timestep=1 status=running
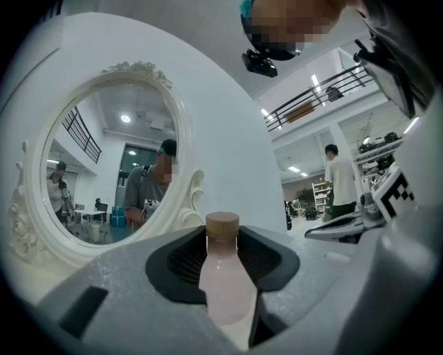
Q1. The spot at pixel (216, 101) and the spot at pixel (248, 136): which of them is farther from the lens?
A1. spot at pixel (248, 136)

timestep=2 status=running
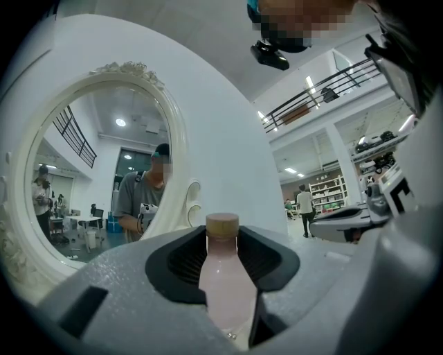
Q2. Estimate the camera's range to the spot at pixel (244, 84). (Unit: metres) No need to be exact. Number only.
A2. 3.32

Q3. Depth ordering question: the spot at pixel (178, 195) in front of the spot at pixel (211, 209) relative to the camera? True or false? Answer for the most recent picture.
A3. true

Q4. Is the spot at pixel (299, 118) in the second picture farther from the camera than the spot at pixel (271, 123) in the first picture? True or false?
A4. false

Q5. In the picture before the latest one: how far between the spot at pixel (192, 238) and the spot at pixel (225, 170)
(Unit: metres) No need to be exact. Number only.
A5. 0.37

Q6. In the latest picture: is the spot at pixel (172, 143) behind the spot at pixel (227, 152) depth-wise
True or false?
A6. false

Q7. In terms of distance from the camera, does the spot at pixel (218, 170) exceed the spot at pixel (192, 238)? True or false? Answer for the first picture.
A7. true

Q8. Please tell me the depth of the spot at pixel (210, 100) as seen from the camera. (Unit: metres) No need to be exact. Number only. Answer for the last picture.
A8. 0.48

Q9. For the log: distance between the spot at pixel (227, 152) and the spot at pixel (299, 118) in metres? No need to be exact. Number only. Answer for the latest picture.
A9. 2.96

